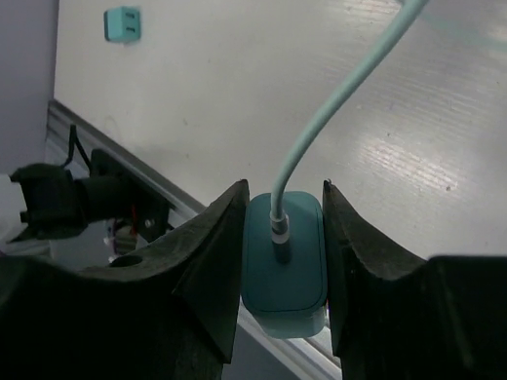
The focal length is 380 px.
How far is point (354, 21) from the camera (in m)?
0.313
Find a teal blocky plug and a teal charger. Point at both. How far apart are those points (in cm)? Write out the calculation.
Teal blocky plug: pixel (121, 19), depth ≈ 48.9 cm
Teal charger: pixel (284, 294), depth ≈ 11.9 cm
Difference in the image plane ≈ 30.5 cm
Depth difference = 48.9 - 11.9 = 37.0 cm
Straight-line distance = √(difference in the image plane² + depth difference²) = √(30.5² + 37.0²) = 48.0 cm
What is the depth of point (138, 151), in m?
0.535
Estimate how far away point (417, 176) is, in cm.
29.1
